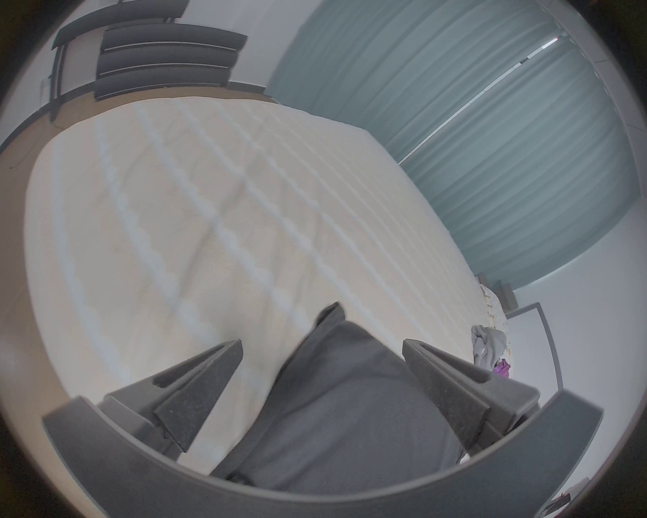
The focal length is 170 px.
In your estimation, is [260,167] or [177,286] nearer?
[177,286]

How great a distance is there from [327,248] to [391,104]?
61.77 inches

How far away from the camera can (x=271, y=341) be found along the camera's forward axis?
15.6 centimetres

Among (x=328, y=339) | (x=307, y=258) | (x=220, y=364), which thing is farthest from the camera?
(x=307, y=258)

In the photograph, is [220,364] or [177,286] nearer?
[220,364]

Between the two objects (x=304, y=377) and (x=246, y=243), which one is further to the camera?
(x=246, y=243)

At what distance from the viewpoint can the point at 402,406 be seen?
0.197m

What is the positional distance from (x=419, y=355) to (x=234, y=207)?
0.739 feet

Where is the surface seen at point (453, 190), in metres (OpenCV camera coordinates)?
(1.075, -0.565, 1.172)

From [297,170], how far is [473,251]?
5.905ft

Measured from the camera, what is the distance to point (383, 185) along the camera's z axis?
0.555 meters

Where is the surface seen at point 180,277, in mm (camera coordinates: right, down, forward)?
(-127, 16, 130)

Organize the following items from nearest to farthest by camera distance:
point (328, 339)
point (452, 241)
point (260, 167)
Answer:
point (328, 339), point (260, 167), point (452, 241)

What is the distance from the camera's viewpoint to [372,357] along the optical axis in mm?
200

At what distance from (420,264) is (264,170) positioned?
1.429ft

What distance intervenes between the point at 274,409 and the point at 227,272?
133 mm

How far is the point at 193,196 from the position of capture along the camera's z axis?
6.54 inches

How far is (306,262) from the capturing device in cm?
22.2

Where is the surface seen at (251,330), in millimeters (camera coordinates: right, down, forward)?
(-67, 67, 150)

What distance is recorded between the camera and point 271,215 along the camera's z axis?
22.2 cm

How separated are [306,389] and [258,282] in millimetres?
118

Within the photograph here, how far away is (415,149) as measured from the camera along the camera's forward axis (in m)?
1.172

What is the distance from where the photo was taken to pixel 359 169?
1.629 feet
